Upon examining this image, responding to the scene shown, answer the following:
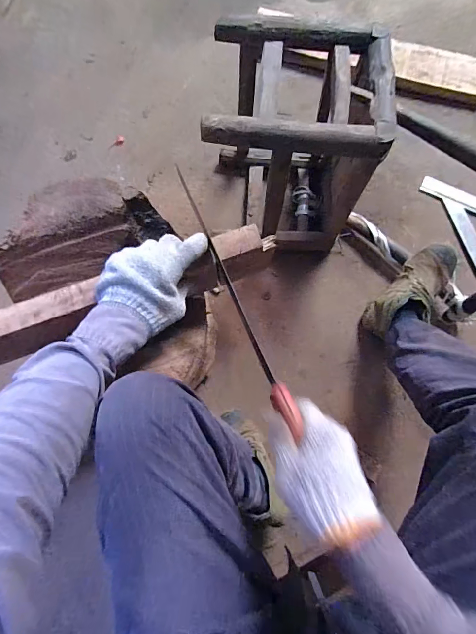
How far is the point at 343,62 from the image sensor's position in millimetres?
601

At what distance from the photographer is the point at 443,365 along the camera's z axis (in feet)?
1.881

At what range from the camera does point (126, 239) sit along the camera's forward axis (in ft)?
1.729

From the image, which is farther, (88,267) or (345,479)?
(88,267)

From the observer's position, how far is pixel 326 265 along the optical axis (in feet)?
2.950

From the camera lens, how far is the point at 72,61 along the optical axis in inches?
39.41

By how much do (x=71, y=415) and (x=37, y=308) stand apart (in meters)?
0.209

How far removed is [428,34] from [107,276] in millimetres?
1316

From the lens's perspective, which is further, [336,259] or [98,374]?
[336,259]

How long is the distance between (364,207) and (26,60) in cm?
103.4

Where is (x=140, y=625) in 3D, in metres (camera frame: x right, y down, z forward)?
(-0.086, 0.274, 0.314)

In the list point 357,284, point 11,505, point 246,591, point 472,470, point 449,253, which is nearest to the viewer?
point 11,505

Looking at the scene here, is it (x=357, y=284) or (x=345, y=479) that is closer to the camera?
(x=345, y=479)

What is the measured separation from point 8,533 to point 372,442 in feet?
2.492

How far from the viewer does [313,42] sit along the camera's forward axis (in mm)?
624

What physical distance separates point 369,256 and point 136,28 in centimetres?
94.9

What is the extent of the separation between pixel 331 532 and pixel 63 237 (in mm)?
486

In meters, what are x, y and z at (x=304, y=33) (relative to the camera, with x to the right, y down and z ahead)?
(0.116, -0.498, 0.623)

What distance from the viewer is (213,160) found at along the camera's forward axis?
3.144 ft

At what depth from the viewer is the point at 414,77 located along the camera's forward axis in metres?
1.008

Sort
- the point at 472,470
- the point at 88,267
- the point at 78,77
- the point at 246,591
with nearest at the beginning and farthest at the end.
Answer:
the point at 246,591 < the point at 472,470 < the point at 88,267 < the point at 78,77

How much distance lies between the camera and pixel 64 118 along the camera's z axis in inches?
38.08

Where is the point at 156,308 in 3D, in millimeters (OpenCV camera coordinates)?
(-99, -10, 431)
